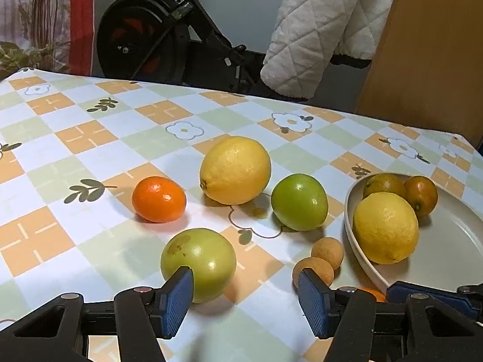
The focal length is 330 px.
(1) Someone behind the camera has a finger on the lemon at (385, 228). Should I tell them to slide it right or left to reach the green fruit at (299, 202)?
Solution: Left
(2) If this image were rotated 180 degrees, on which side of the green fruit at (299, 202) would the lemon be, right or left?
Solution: Left
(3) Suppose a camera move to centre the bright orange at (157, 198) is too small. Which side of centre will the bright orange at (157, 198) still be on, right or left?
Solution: Left
